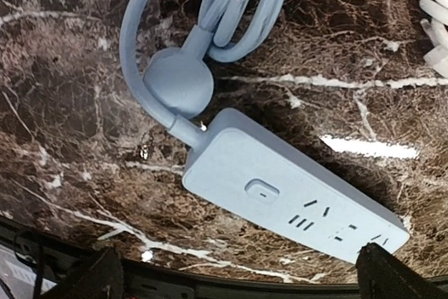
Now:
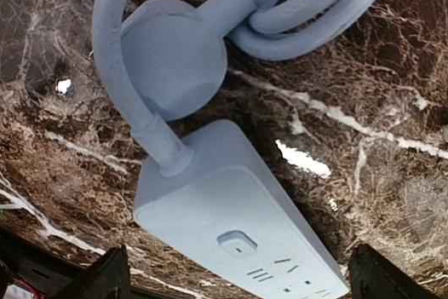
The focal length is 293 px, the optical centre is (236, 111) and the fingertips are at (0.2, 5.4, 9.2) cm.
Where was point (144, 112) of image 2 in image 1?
[169, 116]
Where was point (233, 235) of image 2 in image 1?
[253, 183]
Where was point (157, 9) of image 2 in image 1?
[158, 56]
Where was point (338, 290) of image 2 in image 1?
[395, 235]
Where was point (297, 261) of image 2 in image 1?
[324, 202]
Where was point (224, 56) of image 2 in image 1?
[206, 69]
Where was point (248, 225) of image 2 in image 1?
[259, 171]
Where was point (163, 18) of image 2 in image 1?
[161, 60]
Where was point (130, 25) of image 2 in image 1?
[146, 70]
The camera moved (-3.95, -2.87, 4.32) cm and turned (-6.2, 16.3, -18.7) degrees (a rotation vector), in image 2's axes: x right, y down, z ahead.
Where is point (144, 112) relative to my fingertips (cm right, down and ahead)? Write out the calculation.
In image 1: (169, 116)
Lens distortion: small
Corrected for the turn = (169, 116) rotated by (6.2, -16.3, 18.7) degrees = (81, 44)
Parallax in y = 44 - 112 = -68 px
Pixels from centre = 44 - 111 = -67 px
Depth = (focal length · move down - pixels from centre · move ahead) / parallax = (293 · (-2.87) - (-67) · 4.32) / (-68) = (-840.91 - (-289.44)) / (-68) = -551.47 / (-68) = 8.1 cm
Right of the camera = (x - centre x) · depth / focal length = (144 - 236) · 8.1 / 293 = -2.5 cm
Down from the camera = (y - centre y) · depth / focal length = (112 - 111) · 8.1 / 293 = 0.0 cm
Offset = (right, down, depth) - fingertips = (-2.5, 0.0, 8.1) - (0.2, 5.4, 9.2) = (-2.7, -5.4, -1.1) cm
Between the fingers? no
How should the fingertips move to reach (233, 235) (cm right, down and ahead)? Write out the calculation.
In image 1: (253, 183)
Lens distortion: small
Corrected for the turn = (253, 183) rotated by (6.2, -16.3, 18.7) degrees = (151, 140)
Parallax in y = 140 - 235 = -95 px
Pixels from centre = 140 - 111 = 29 px
Depth = (focal length · move down - pixels from centre · move ahead) / parallax = (293 · (-2.87) - 29 · 4.32) / (-95) = (-840.91 - 125.28) / (-95) = -966.19 / (-95) = 10.2 cm
Right of the camera ≈ -0.1 cm
Down from the camera ≈ 4.6 cm
Offset = (right, down, depth) - fingertips = (-0.1, 4.6, 10.2) - (0.2, 5.4, 9.2) = (-0.3, -0.8, 1.0) cm
Between the fingers? maybe
